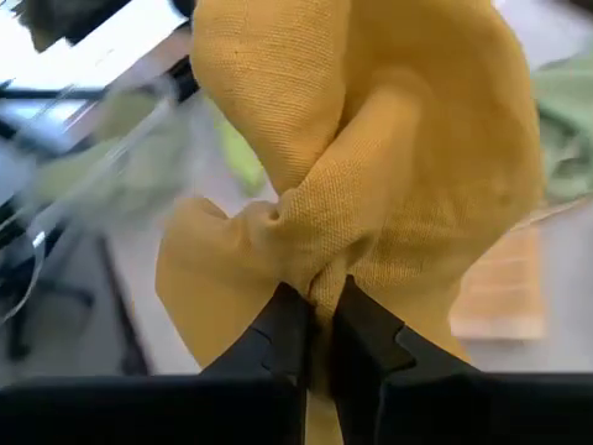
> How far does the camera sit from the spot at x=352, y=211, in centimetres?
9.4
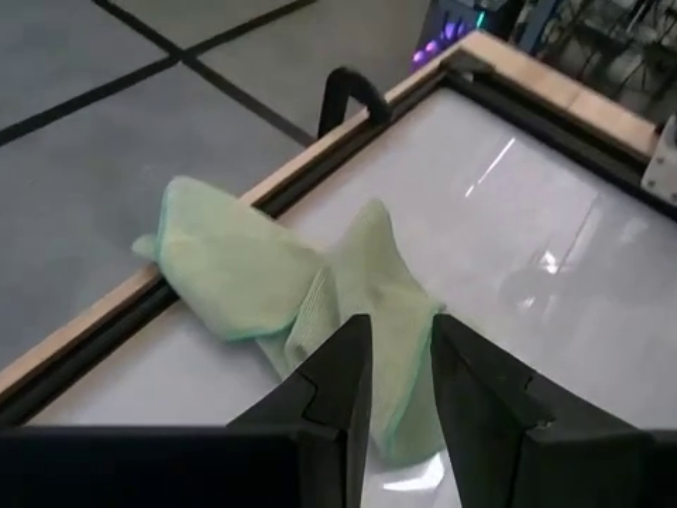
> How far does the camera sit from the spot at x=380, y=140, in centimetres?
54.7
